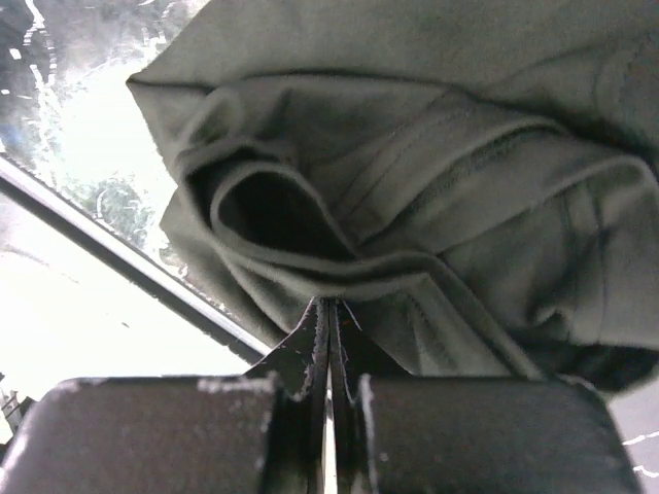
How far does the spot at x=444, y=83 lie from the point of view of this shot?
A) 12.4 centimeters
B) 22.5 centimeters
A)
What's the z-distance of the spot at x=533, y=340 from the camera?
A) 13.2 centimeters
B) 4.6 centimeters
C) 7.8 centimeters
A)
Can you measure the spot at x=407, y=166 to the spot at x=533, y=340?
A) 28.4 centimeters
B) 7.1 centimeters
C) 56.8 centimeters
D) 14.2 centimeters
B)
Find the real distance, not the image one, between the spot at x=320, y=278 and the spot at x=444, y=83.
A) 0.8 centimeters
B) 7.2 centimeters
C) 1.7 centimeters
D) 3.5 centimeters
B)
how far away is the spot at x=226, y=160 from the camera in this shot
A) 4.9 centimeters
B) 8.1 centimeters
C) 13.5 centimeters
C)
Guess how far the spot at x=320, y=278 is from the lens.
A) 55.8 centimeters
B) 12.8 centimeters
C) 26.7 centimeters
B)
